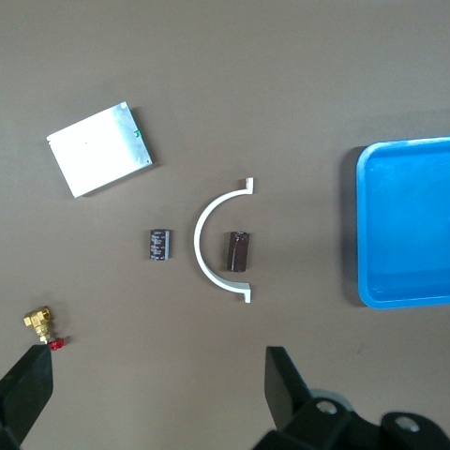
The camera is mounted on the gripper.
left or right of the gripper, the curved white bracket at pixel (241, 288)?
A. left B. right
B.
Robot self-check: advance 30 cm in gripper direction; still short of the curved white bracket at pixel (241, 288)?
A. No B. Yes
B.
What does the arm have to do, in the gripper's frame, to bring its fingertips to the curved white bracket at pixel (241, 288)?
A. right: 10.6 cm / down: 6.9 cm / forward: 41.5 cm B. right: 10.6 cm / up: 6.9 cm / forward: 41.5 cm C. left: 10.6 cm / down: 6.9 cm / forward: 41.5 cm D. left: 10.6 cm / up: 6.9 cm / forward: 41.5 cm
A.
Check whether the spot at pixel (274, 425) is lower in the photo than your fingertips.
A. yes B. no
A.
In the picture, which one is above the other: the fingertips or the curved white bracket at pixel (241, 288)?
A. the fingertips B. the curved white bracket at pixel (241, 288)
B.
